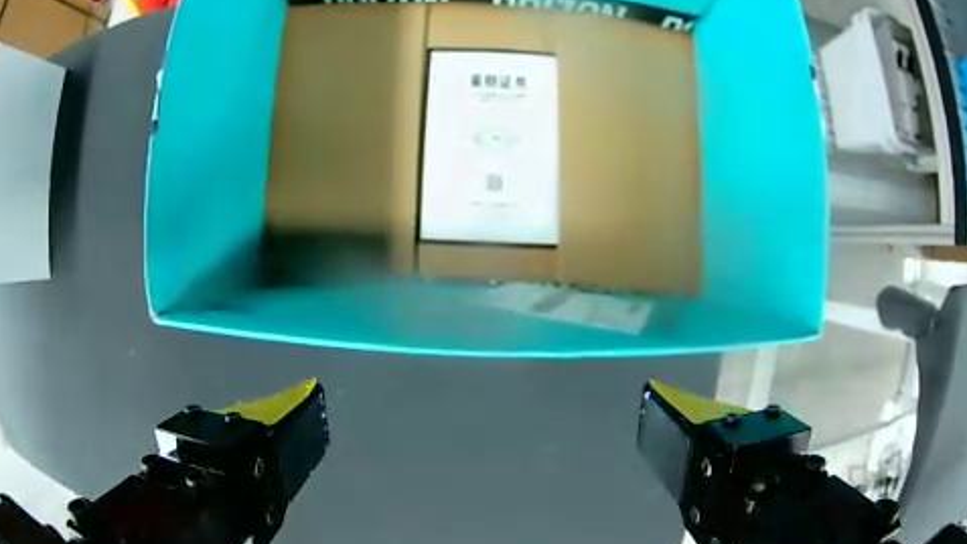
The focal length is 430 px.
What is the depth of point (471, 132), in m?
0.35
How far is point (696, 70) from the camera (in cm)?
34.3
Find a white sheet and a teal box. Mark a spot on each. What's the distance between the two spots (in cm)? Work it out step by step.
White sheet: at (489, 147), depth ≈ 34.7 cm
Teal box: at (203, 124), depth ≈ 23.6 cm
Gap across the image ≈ 19.3 cm
Depth gap = 34.7 − 23.6 = 11.1 cm
Straight-line distance = √(gap across the image² + depth gap²) = √(19.3² + 11.1²) = 22.3 cm
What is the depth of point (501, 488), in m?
0.35
